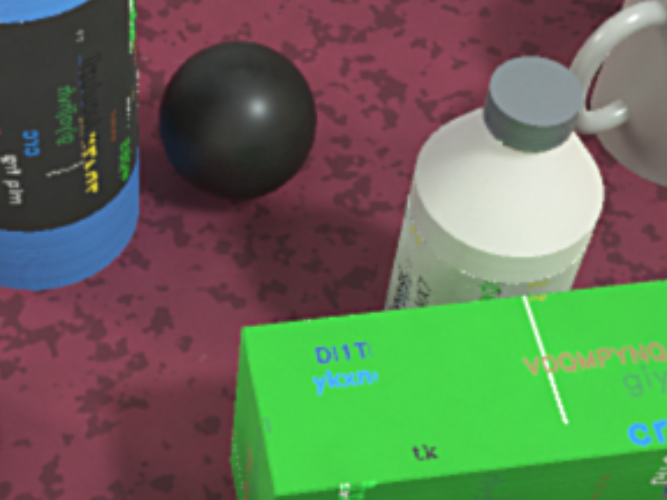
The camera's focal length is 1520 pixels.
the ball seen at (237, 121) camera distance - 60.7 cm
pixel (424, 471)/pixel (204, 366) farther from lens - pixel (204, 366)
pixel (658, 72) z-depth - 64.2 cm
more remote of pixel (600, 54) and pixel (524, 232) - pixel (600, 54)
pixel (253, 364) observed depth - 49.8 cm
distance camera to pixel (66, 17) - 50.4 cm
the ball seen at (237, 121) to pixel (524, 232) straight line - 14.4 cm
